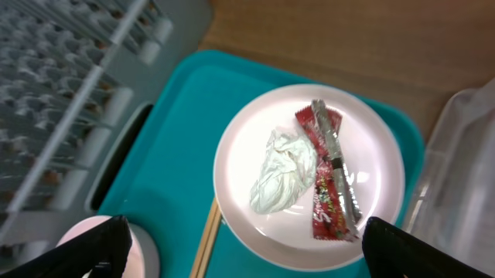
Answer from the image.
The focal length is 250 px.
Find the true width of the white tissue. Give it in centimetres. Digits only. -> 5.7
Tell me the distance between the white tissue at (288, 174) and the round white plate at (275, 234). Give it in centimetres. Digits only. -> 6.3
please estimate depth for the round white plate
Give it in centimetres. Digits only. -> 25.8
